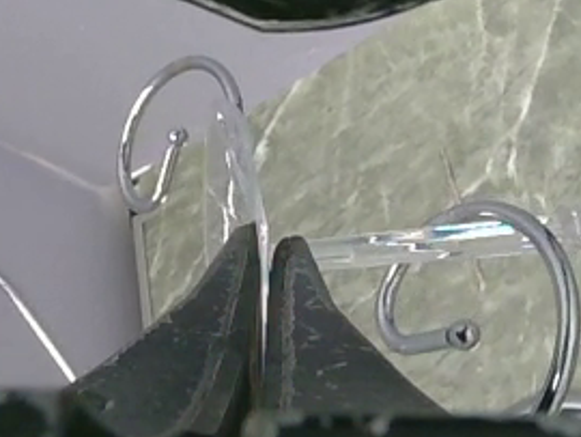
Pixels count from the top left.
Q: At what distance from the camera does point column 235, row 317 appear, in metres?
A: Maybe 0.10 m.
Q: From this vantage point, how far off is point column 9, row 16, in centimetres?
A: Roughly 58 cm from the viewpoint.
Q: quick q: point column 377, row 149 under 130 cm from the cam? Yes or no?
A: yes
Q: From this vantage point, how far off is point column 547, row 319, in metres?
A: I'd estimate 0.50 m.
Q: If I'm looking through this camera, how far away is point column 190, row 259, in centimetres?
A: The camera is 70 cm from point column 190, row 259.
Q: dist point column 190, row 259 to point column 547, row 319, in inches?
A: About 12 in, straight-line.
